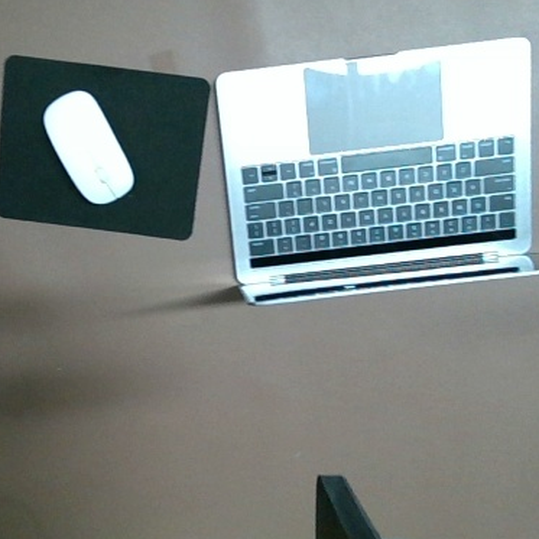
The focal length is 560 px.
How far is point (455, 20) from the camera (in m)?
0.535
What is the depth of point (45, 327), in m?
0.599
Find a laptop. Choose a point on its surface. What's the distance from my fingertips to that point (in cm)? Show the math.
Where the fingertips would meet: pixel (154, 491), depth ≈ 16.4 cm
Laptop: pixel (379, 171), depth ≈ 55.8 cm
Ahead = object depth - fingertip depth = 55.8 - 16.4 = 39.4 cm
Right of the fingertips ≈ 20.0 cm
Down from the fingertips ≈ -17.0 cm
Distance = sqrt(ahead^2 + right^2 + down^2) = sqrt(39.4^2 + 20.0^2 + (-17.0)^2) = 47.3 cm
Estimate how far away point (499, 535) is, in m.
0.632
